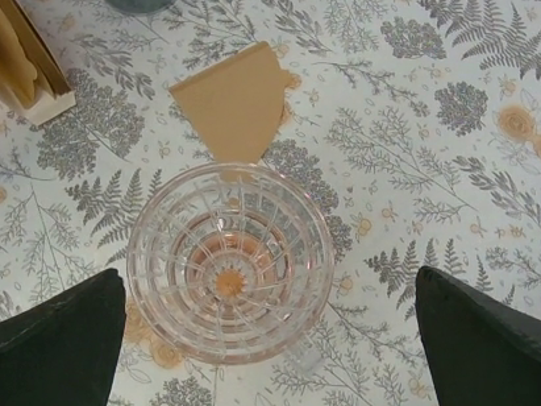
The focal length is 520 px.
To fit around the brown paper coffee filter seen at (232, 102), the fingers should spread 9.8 centimeters.
